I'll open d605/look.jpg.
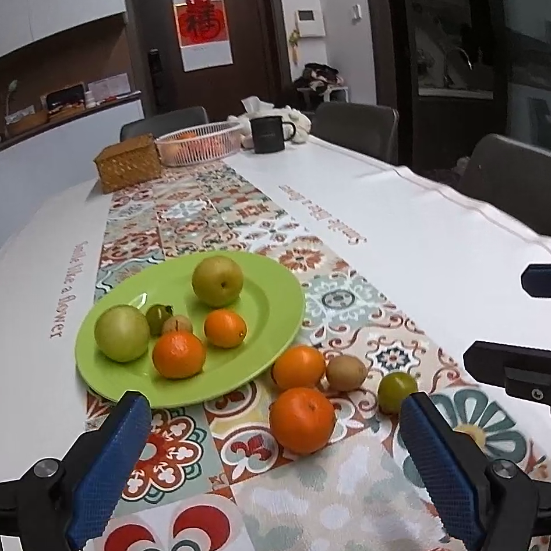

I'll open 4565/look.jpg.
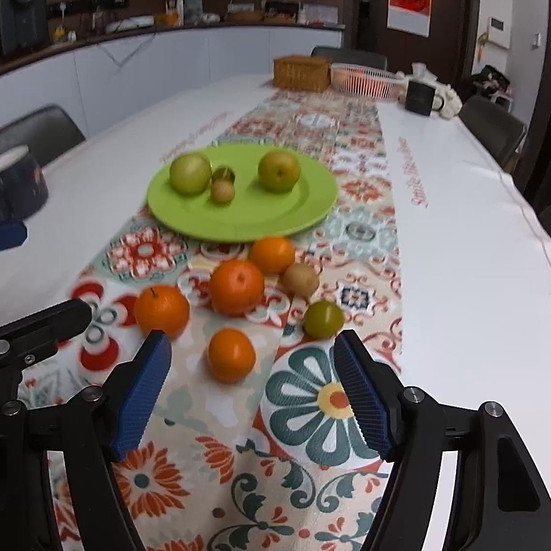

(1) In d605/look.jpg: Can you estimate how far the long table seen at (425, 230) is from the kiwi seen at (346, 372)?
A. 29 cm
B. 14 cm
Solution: A.
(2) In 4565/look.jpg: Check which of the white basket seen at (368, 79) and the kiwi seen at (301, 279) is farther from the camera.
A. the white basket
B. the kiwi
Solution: A.
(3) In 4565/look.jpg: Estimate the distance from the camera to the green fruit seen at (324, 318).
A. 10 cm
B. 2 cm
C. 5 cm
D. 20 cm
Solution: D.
